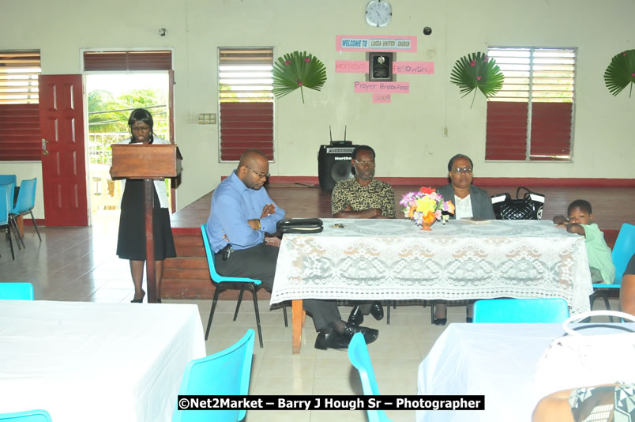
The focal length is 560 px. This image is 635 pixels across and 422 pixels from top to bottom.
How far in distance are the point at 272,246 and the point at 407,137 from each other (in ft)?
17.0

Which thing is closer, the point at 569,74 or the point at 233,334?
the point at 233,334

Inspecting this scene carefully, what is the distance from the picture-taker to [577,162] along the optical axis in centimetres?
871

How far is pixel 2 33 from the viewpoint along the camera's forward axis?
8461 mm

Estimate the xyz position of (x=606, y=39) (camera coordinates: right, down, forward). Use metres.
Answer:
(4.36, -2.60, 8.49)

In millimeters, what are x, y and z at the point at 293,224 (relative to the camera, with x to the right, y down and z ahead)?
(-155, 89, 3613)

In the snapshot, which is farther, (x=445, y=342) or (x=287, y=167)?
(x=287, y=167)

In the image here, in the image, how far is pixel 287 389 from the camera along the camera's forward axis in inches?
126

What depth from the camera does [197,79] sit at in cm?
855

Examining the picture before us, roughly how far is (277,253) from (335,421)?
4.62 ft

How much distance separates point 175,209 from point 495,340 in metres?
7.47

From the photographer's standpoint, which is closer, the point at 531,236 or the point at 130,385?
the point at 130,385

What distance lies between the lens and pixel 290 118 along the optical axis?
28.3 feet

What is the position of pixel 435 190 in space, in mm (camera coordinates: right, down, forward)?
(860, -147, 4094)

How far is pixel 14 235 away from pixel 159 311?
5.72 m

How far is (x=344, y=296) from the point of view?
350 cm

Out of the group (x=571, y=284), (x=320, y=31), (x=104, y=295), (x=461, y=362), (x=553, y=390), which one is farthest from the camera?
(x=320, y=31)

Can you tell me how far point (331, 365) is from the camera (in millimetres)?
3480

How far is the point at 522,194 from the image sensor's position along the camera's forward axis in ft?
25.9

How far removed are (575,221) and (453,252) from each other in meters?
1.07

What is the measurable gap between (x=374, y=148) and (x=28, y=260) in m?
5.06

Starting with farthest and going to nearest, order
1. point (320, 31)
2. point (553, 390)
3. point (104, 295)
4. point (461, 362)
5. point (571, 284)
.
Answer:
point (320, 31)
point (104, 295)
point (571, 284)
point (461, 362)
point (553, 390)

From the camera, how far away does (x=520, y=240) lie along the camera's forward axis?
3.52m
